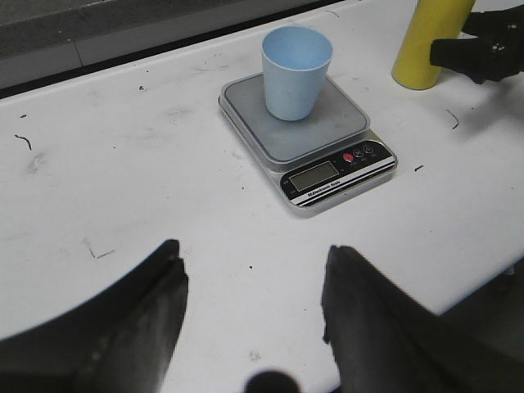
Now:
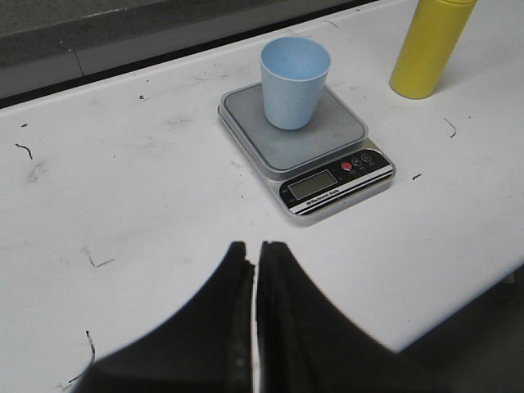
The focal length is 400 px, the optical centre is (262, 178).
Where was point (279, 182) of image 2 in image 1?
[280, 174]
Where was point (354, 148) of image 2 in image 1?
[355, 139]
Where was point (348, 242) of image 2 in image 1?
[349, 234]
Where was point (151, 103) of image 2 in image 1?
[150, 94]
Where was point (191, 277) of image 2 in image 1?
[192, 269]
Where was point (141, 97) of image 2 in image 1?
[140, 87]
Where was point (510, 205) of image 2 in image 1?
[512, 197]
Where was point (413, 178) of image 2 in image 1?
[415, 169]
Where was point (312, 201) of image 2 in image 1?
[313, 192]
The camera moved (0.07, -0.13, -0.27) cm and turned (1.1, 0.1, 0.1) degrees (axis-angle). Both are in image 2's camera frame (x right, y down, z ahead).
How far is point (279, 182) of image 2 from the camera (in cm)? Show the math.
Match in image 1: (280, 174)
Lens distortion: small
Corrected for the turn = (280, 174) rotated by (-1.1, -0.1, -0.1) degrees = (279, 182)
Shift in x = 279 - 279 = 0 px, too small to triangulate
Estimated depth ~ 44.2 cm
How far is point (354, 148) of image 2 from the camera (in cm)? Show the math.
Match in image 1: (355, 139)
Lens distortion: small
Corrected for the turn = (355, 139) rotated by (-1.1, -0.1, -0.1) degrees = (354, 147)
Shift in y = 147 - 148 = -1 px, too small to triangulate
Estimated depth ~ 47.7 cm
